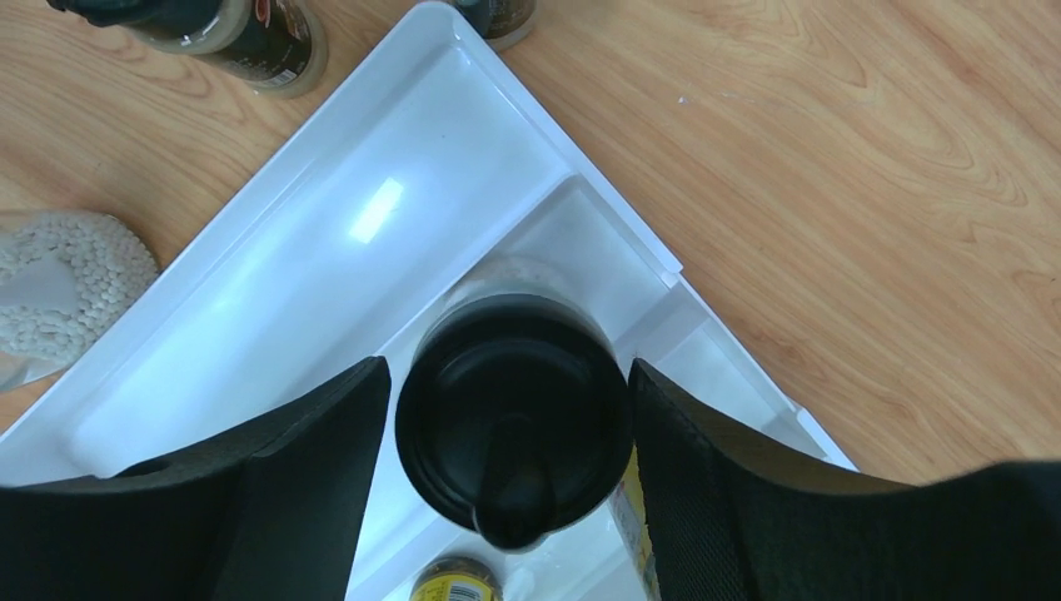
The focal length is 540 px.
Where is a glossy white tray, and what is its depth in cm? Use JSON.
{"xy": [429, 178], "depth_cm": 23.5}
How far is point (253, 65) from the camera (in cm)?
18.7
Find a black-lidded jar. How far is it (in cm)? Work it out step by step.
Position in the image: (513, 422)
Edges: (438, 321), (589, 511)
Span in pixels = sqrt((589 - 438)^2 + (511 - 321)^2) = 243 px
Physical span ≈ 6.3 cm
Depth = focal length * physical span / span in pixels = 540 * 6.3 / 243 = 14.0 cm
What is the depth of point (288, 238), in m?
0.24
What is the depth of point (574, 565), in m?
0.26
